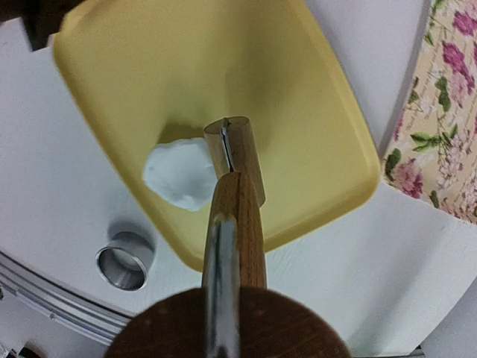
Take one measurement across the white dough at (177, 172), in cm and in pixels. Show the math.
Actual size ≈ 6.1 cm
Edges: (171, 142), (186, 209)
Size in the image = √((186 − 171)² + (209 − 142)²) = 69 px
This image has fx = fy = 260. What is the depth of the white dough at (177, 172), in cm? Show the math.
Distance from the camera = focal length × actual size ÷ size in the image = 260 × 6.1 ÷ 69 = 23.0 cm
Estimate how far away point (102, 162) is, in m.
0.242
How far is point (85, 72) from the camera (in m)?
0.209
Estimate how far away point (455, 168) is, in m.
0.217
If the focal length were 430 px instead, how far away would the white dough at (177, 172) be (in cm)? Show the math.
Distance from the camera = focal length × actual size ÷ size in the image = 430 × 6.1 ÷ 69 = 38.0 cm
